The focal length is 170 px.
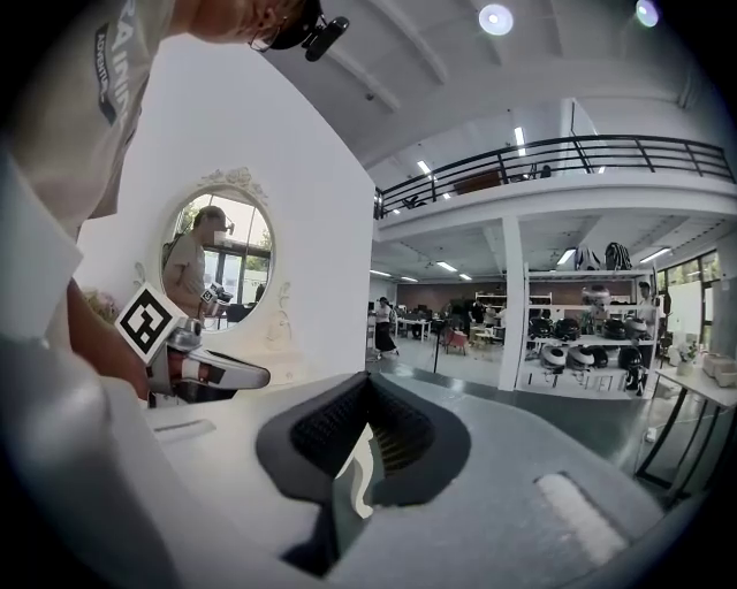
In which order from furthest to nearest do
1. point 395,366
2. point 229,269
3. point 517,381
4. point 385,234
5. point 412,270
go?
point 412,270
point 385,234
point 395,366
point 517,381
point 229,269

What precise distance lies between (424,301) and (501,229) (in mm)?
2827

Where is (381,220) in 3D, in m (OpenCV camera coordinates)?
(0.255, -1.415, 3.397)

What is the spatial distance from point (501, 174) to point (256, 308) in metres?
3.343

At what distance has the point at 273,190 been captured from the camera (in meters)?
0.652

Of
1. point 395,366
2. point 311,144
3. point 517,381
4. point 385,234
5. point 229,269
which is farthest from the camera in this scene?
point 385,234

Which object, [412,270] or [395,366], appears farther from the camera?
[412,270]

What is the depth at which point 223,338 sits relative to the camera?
51.8cm

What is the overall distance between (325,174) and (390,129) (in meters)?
3.554

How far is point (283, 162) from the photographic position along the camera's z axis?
671 mm

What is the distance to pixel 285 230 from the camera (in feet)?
2.336

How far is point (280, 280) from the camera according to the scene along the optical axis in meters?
0.693

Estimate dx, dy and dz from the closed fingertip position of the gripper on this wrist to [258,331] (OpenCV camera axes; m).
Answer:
(-0.437, 0.117, 0.512)

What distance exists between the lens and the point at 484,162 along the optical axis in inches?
87.36

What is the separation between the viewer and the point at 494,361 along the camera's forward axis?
10.605 feet

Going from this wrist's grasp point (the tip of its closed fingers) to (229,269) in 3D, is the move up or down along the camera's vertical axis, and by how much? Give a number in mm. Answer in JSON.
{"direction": "up", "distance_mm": 133}

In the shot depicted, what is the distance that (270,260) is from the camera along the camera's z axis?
0.702 meters

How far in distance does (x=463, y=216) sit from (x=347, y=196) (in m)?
2.058

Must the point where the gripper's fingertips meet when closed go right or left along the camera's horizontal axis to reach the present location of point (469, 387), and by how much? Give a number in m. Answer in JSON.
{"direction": "right", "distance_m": 1.353}

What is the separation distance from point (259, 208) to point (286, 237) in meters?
0.170

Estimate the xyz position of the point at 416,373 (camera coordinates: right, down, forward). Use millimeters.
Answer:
(751, 1340, 2568)

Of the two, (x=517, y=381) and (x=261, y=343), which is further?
(x=517, y=381)

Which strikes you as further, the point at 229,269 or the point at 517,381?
the point at 517,381

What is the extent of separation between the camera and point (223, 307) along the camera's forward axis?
0.568 metres

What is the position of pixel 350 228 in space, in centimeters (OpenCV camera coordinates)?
(-11.4, -37.7, 103.0)

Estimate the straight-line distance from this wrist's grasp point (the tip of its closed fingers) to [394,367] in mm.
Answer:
3022

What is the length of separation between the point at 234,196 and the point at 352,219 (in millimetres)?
670
